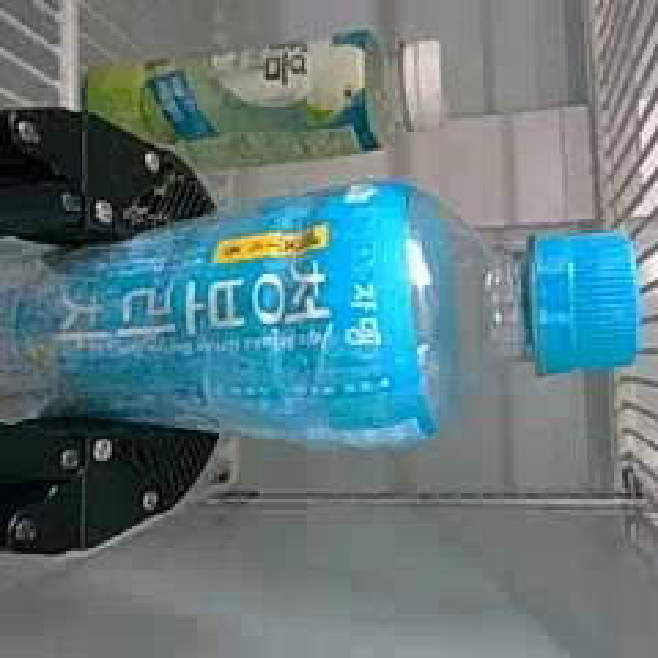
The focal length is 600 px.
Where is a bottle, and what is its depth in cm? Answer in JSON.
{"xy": [294, 102], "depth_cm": 27.4}
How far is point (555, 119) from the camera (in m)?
0.42
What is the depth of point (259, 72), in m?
0.27
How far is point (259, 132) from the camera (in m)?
0.29
